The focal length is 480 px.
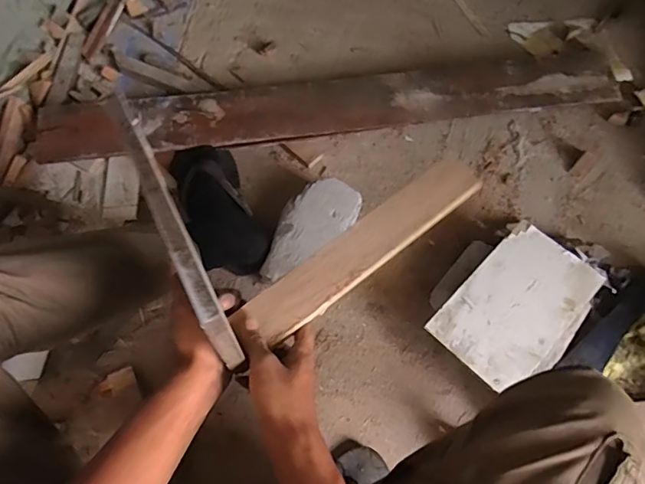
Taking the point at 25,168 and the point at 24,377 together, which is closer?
the point at 24,377

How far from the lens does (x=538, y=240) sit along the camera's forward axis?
750 mm

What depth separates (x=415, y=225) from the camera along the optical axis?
1.767 feet

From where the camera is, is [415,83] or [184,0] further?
[184,0]

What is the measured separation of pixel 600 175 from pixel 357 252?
61.4 centimetres

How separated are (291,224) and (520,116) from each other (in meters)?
0.51

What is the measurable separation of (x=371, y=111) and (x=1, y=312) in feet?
2.16

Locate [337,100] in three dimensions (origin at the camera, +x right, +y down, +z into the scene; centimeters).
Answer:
(2.7, -26.0, 88.7)

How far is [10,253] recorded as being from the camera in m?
0.55

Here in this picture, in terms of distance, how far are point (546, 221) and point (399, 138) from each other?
0.30m

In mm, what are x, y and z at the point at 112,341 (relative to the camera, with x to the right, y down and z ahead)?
(-331, 156, 760)

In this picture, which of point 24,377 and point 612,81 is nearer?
point 24,377

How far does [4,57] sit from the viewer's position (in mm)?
911

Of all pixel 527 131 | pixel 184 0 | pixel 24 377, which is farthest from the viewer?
pixel 184 0

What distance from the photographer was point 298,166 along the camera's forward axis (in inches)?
35.01

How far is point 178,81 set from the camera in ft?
3.12

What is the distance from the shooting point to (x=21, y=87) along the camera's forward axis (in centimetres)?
89.5

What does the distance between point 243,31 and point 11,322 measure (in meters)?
0.75

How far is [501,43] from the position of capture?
996 millimetres

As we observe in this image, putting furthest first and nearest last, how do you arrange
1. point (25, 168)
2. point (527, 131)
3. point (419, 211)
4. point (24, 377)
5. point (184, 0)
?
point (184, 0) > point (527, 131) > point (25, 168) > point (24, 377) > point (419, 211)

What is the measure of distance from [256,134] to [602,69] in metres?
0.70

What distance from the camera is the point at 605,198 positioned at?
86.7 cm

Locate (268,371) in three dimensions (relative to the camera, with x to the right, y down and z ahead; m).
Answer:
(-0.048, 0.114, 0.425)
